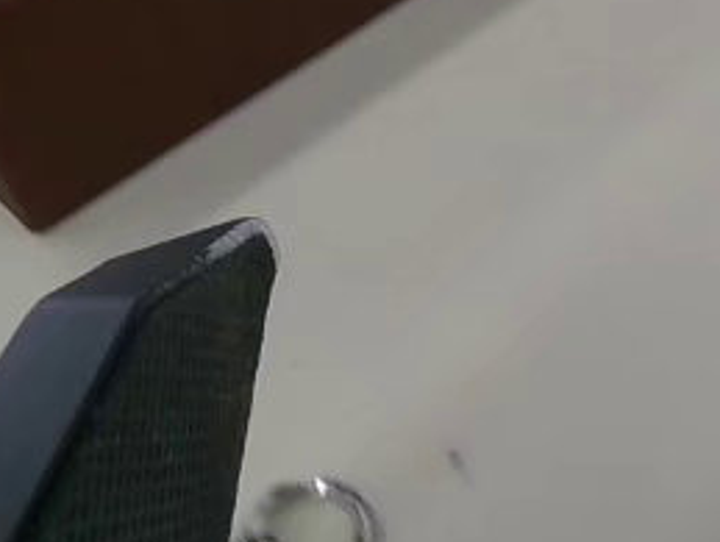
### depth check: the spot at pixel (473, 51) beyond the spot at pixel (190, 379)? Answer in JSON.
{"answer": true}

### Give me the direct distance from the spot at pixel (190, 379) to the spot at pixel (473, 51). Measure in cm. Answer in JSON.
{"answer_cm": 16.9}

### Identify the one closer to the camera: the spot at pixel (20, 387) or the spot at pixel (565, 26). Answer in JSON.
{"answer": "spot at pixel (20, 387)"}

### How much is the distance from the spot at pixel (195, 504) to the spot at pixel (76, 229), in cm? Answer in JSON.
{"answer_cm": 14.8}

### Which of the spot at pixel (195, 504) and the spot at pixel (279, 140) is the camera farther from? Answer in JSON.
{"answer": "spot at pixel (279, 140)"}

### Let me check the distance from the spot at pixel (565, 26) to the spot at pixel (279, 140). Measure in cm. Answer in JSON.
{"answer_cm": 6.9}

### Estimate how far from the lens the spot at pixel (76, 229) is. Measure in cm. Answer in JSON.
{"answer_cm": 22.4}

